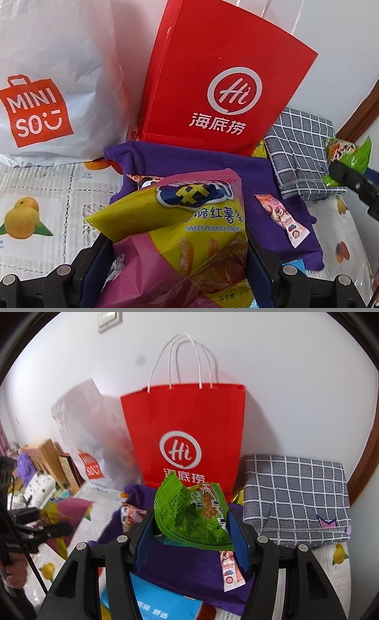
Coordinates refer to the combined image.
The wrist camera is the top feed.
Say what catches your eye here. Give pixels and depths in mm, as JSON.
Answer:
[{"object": "red bag", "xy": [223, 72], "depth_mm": 254}, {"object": "white Miniso bag", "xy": [31, 56], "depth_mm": 132}, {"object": "green packet", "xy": [346, 155], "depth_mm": 166}]

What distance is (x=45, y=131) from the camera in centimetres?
20.8

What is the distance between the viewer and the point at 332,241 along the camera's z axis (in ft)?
1.19

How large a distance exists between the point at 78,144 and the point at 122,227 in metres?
0.20

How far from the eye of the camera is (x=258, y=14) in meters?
0.29

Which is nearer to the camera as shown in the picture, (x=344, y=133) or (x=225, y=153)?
(x=225, y=153)

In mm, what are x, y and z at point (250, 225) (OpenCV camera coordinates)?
(103, 117, 315)

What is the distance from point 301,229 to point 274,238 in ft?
0.18

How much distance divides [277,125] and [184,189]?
42.1cm

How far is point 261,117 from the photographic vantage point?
330mm

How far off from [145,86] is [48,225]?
0.905 ft

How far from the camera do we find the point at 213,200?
0.09 metres

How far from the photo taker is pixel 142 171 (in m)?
0.31

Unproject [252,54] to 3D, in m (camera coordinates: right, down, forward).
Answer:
(0.084, -0.133, 0.240)

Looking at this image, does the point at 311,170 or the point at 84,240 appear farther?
the point at 311,170

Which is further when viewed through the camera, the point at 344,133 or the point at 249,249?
the point at 344,133

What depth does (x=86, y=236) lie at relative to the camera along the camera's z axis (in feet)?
0.72

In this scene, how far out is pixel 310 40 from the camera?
337 millimetres
